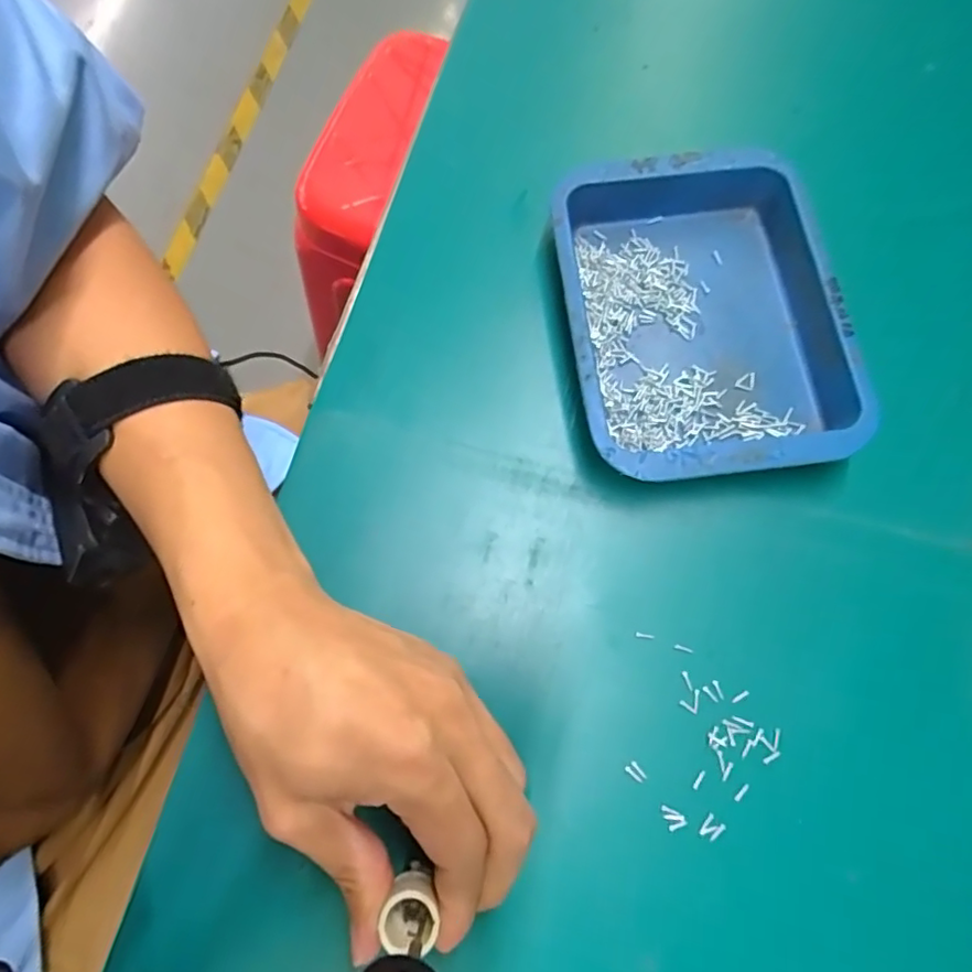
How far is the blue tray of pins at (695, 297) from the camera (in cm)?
29.0
